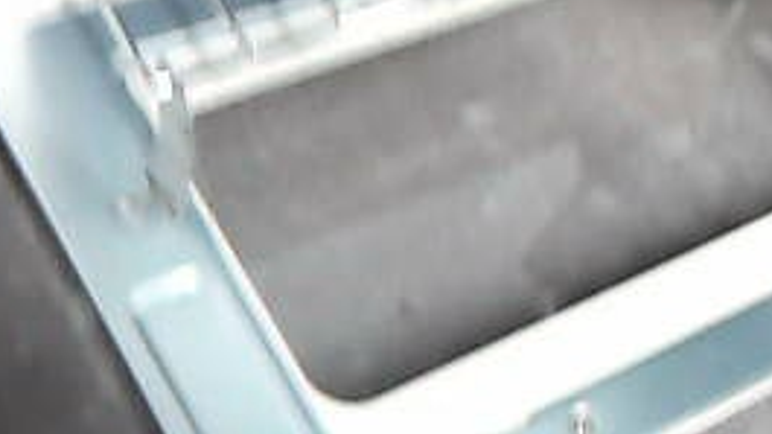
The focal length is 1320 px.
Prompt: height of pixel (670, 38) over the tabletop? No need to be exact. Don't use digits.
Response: zero inches

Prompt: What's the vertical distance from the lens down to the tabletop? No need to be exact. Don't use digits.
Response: thirteen inches

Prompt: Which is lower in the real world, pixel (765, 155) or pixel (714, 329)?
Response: pixel (765, 155)

